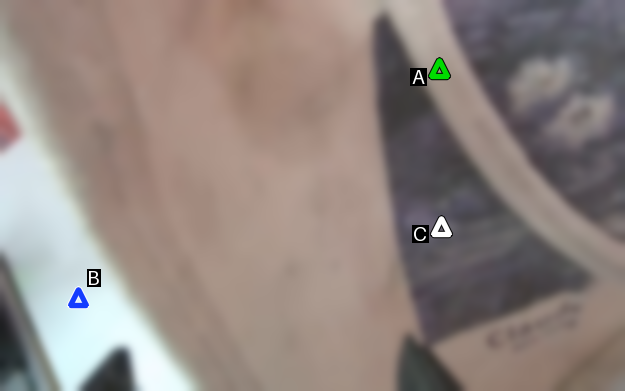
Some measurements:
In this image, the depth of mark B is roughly 43.7 cm.
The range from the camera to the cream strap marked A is 11.4 cm.
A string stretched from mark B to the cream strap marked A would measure 44.7 cm.
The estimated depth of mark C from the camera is 15.3 cm.
